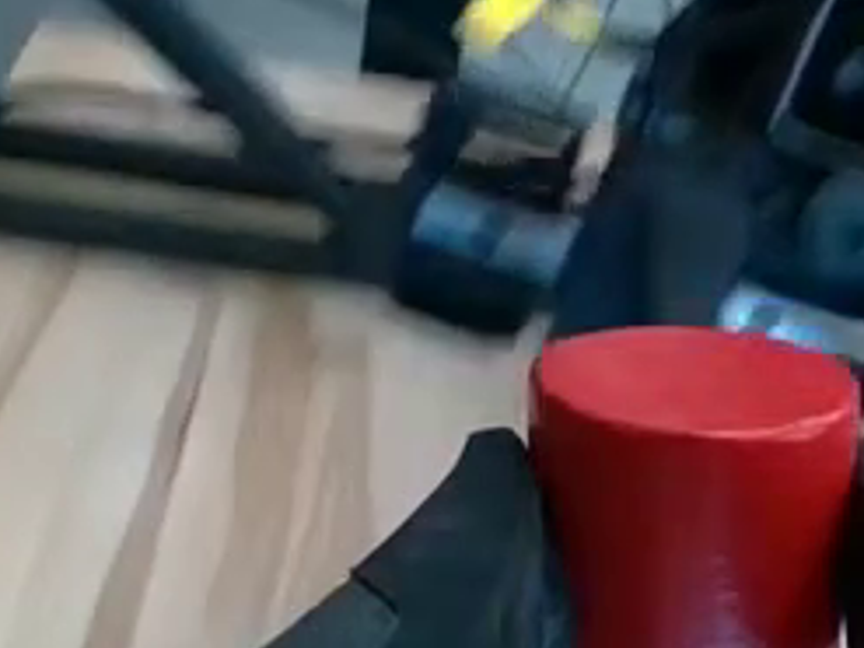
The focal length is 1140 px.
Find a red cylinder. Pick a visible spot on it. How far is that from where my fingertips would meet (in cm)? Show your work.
Where the fingertips would meet: at (699, 486), depth ≈ 10.9 cm
Red cylinder: at (690, 418), depth ≈ 8.7 cm
Forward = object depth - fingertip depth = 8.7 - 10.9 = -2.2 cm
Right of the fingertips ≈ -0.3 cm
Down from the fingertips ≈ -0.9 cm
Straight-line distance = √(forward² + right² + down²) = √((-2.2)² + (-0.3)² + (-0.9)²) = 2.4 cm
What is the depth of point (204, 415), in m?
0.493
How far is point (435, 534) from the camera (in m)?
0.082
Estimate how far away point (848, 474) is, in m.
0.095
